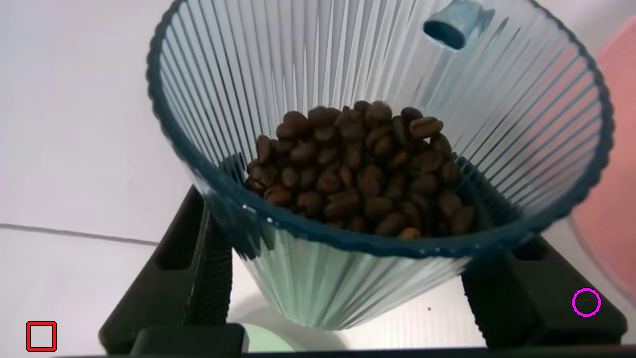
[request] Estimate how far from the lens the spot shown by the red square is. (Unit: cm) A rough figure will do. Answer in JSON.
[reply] {"value_cm": 38}
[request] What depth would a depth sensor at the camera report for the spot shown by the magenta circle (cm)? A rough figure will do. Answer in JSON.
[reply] {"value_cm": 7}
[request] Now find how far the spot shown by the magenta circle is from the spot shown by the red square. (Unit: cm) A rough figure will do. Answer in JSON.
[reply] {"value_cm": 52}
